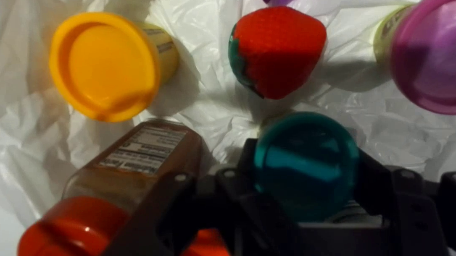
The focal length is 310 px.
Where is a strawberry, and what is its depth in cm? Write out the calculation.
Pixel: (281, 51)
Opposite edges: (254, 92), (292, 8)
Size in the image = √((292 - 254)² + (92 - 8)²) = 92 px
Physical size ≈ 4.5 cm
Depth = focal length · physical size / size in the image = 310 · 4.5 / 92 = 15.2 cm
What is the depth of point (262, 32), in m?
0.144
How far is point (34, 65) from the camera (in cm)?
13.9
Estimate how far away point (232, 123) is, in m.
0.192
